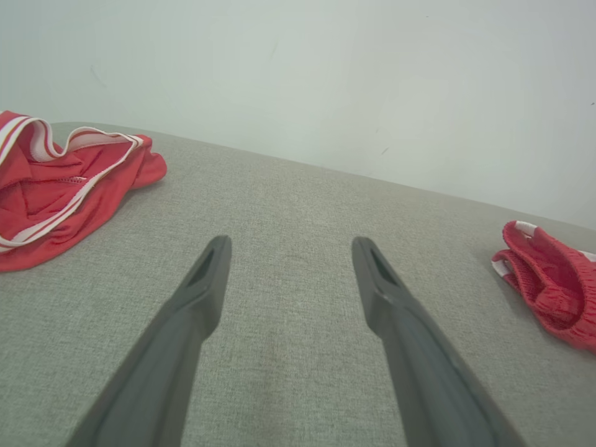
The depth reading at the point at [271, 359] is 18 cm.
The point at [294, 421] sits 16 cm from the camera.
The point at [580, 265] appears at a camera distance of 25 cm.
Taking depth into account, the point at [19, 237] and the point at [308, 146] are 53 cm apart.
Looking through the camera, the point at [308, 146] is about 64 cm away.
